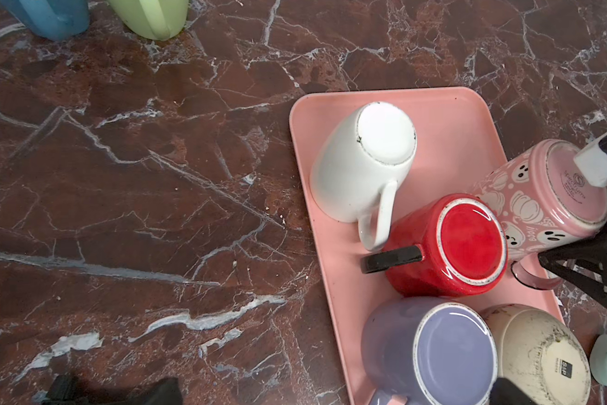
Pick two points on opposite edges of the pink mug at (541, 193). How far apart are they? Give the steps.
True span ~ 8.0 cm
Edge pixels: (521, 154), (567, 243)
Span in the image = sqrt((567 - 521)**2 + (243 - 154)**2) = 100 px
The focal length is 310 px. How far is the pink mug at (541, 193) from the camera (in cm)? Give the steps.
Distance from the camera = focal length * true span / span in the image = 310 * 8.0 / 100 = 24.8 cm
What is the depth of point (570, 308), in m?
0.387
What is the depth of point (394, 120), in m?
0.244
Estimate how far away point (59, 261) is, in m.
0.248
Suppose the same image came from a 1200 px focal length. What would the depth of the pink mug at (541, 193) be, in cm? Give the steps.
Distance from the camera = focal length * true span / span in the image = 1200 * 8.0 / 100 = 96.0 cm
